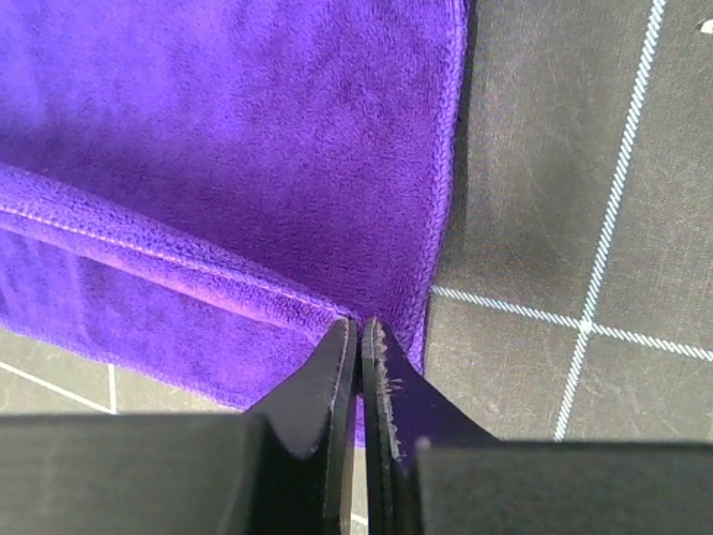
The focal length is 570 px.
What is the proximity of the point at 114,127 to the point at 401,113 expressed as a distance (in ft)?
0.439

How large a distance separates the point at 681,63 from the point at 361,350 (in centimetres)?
11.6

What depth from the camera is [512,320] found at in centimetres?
18.9

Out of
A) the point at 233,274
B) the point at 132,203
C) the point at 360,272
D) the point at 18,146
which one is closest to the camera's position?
the point at 233,274

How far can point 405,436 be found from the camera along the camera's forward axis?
7.5 centimetres

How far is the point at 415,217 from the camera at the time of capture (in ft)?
0.638

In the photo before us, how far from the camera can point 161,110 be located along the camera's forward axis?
0.236 metres

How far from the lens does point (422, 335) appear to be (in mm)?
201

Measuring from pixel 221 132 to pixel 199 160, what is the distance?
0.016m

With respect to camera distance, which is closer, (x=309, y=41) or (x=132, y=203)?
(x=309, y=41)

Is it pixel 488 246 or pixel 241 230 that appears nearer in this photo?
pixel 488 246

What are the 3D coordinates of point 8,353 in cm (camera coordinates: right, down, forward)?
(-19.9, 4.9, 32.9)

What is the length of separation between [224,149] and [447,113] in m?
0.092

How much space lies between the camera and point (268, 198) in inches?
8.68

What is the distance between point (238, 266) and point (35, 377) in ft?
0.690

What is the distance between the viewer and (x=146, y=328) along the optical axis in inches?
10.45

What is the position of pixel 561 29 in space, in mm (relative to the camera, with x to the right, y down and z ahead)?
(59, -68, 163)

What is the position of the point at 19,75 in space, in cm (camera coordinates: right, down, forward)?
(-15.8, -9.0, 27.0)

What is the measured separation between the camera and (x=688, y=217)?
0.159 m

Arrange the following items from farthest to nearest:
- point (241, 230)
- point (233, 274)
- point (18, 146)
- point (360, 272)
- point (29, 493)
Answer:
point (18, 146) > point (241, 230) > point (360, 272) > point (233, 274) > point (29, 493)

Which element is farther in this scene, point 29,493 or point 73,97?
point 73,97

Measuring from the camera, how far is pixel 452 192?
18.9 cm
